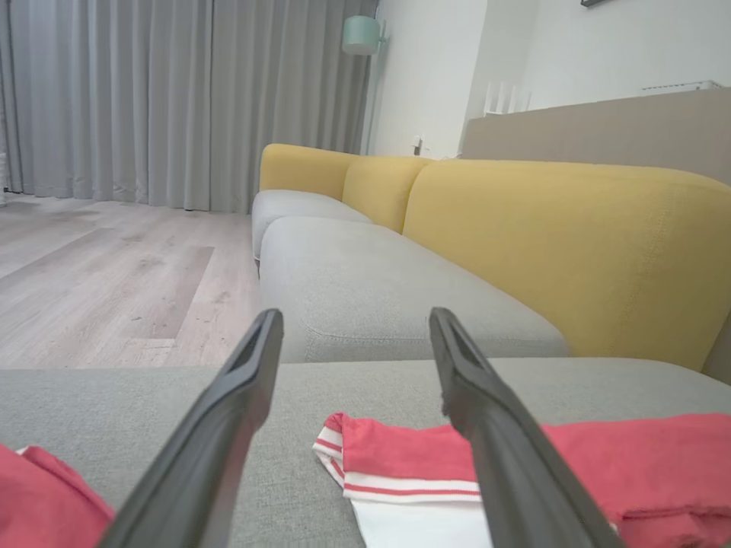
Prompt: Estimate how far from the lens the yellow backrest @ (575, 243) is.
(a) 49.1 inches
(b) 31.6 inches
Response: (b) 31.6 inches

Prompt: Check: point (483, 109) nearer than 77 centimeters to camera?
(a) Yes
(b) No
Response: (b) No

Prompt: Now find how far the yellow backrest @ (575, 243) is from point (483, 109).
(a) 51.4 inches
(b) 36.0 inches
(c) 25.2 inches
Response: (a) 51.4 inches

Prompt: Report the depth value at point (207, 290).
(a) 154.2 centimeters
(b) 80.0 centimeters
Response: (a) 154.2 centimeters

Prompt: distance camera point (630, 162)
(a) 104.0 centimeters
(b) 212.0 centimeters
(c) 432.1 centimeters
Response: (a) 104.0 centimeters

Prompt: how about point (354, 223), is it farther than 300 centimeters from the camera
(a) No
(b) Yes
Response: (a) No

